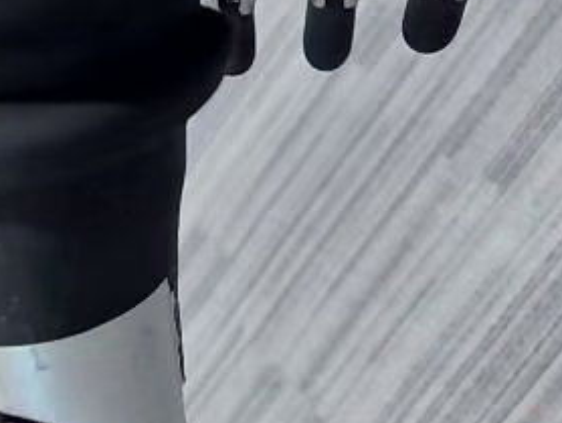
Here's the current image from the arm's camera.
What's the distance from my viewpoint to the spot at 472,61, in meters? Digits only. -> 0.801
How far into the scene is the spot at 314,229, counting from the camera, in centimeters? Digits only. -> 84.2
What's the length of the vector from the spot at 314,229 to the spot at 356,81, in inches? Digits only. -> 9.1
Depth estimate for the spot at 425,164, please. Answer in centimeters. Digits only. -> 78.4
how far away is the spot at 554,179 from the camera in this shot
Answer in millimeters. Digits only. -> 691
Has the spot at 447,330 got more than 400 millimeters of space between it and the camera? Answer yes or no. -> Yes
